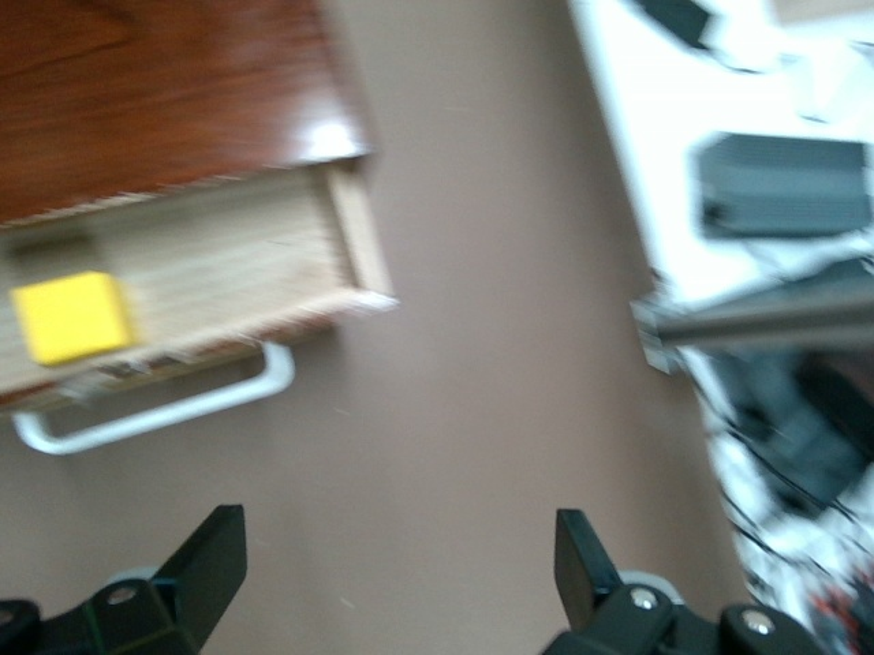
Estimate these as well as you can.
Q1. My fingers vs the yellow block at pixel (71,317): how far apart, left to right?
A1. 8.9in left

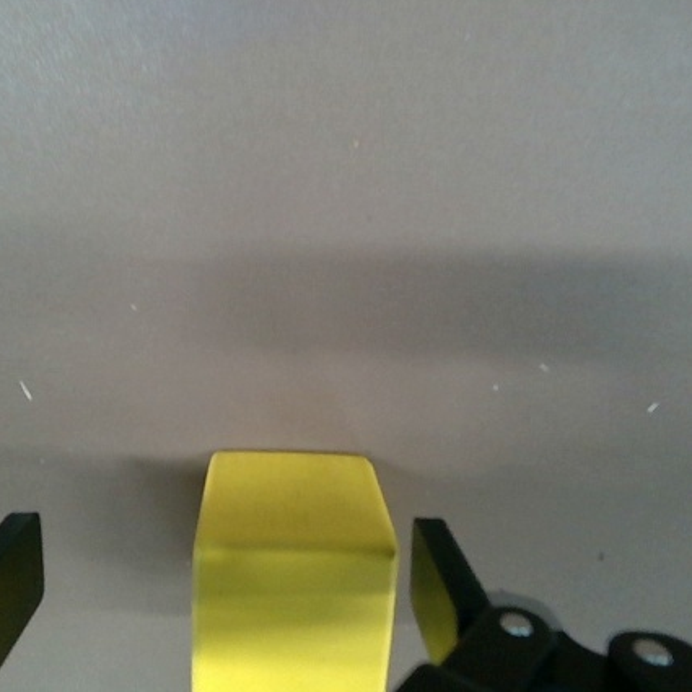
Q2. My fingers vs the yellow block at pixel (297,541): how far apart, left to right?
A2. 0.6in right

